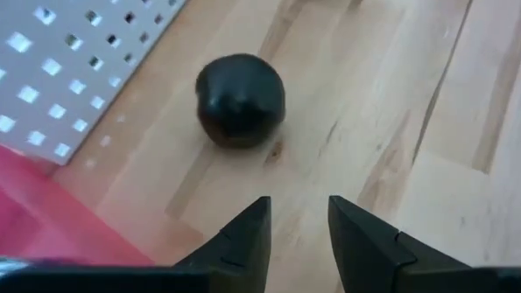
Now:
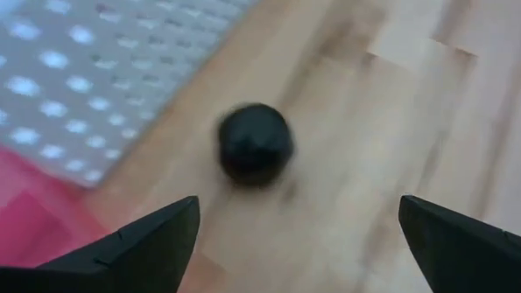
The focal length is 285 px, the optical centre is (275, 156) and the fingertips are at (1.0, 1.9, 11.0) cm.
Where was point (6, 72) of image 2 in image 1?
out of view
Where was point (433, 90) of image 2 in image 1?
[431, 27]
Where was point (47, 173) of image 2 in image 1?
[16, 152]
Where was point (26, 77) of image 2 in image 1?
out of view
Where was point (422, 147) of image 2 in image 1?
[419, 91]
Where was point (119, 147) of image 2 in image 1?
[89, 117]
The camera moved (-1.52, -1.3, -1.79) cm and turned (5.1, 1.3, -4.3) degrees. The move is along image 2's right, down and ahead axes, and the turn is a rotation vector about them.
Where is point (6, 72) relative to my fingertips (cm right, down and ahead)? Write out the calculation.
Match in image 1: out of view, so can't triangulate
Estimated depth ≈ 13.1 cm
Right of the camera = (x − centre x) × depth ÷ focal length = (6 − 275) × 13.1 ÷ 285 = -12.4 cm
Down from the camera = (y − centre y) × depth ÷ focal length = (72 − 156) × 13.1 ÷ 285 = -3.9 cm
Offset = (right, down, depth) − fingertips = (-12.4, -3.9, 13.1) − (1.0, 1.9, 11.0) = (-13.4, -5.8, 2.1) cm
Between the fingers? no
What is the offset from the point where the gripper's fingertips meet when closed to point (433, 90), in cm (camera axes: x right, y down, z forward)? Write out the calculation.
Match in image 1: (431, 27)
Lens distortion: small
With the camera's turn undone = (431, 27) rotated by (-5.1, -1.3, 4.3) degrees = (426, 69)
Shift in y = 69 − 90 = -21 px
Pixels from centre = 69 − 156 = -87 px
Depth = (focal length × move down − pixels from centre × move ahead) ÷ shift = (285 × (-1.3) − (-87) × (-1.79)) ÷ (-21) = (-370.5 − 155.73) ÷ (-21) = -526.23 ÷ (-21) = 25.1 cm
Right of the camera ≈ 14.2 cm
Down from the camera ≈ -5.9 cm
Offset = (right, down, depth) − fingertips = (14.2, -5.9, 25.1) − (1.0, 1.9, 11.0) = (13.2, -7.8, 14.1) cm
Between the fingers? no
